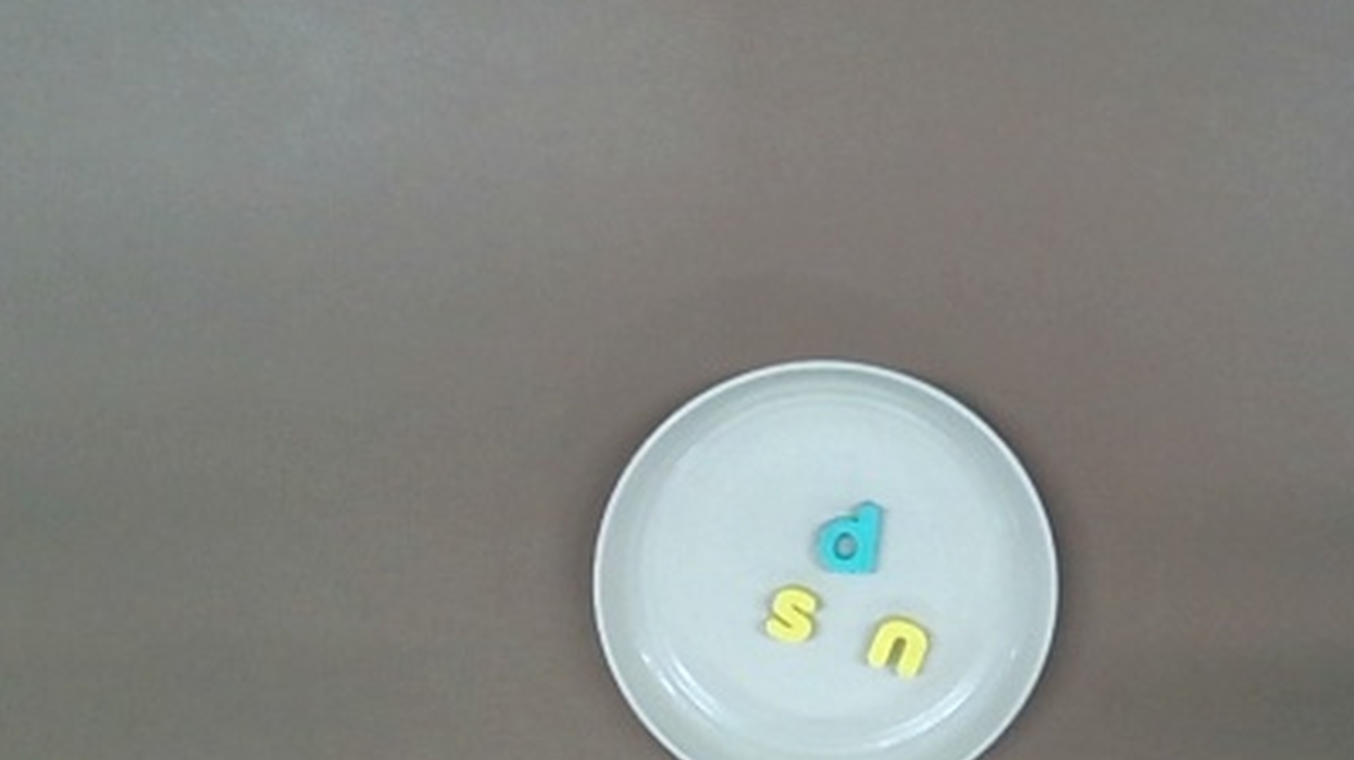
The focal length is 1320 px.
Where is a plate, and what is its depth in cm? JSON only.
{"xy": [822, 561], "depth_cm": 57.7}
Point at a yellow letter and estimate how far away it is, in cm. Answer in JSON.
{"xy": [897, 639], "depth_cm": 57.8}
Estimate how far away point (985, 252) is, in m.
0.561
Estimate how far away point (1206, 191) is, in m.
0.554
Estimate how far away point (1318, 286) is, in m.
0.557
